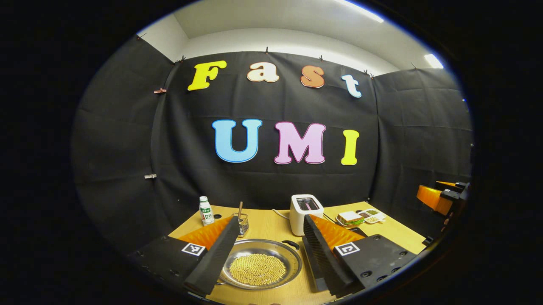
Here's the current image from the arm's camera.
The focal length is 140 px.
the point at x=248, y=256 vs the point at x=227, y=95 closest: point at x=248, y=256
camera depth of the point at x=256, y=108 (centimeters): 85
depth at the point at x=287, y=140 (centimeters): 88
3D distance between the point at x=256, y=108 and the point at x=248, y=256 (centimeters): 93
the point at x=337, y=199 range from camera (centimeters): 92
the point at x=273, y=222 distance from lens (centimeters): 66
